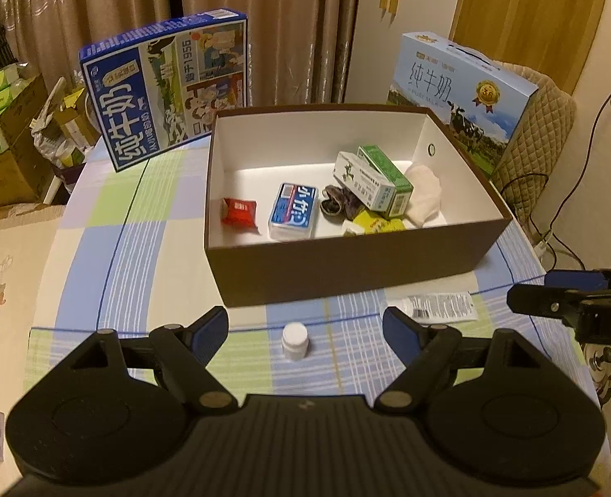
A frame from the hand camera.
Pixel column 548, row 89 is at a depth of 54 cm.
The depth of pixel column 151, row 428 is 5 cm.
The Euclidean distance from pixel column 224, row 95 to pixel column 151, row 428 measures 56 cm.
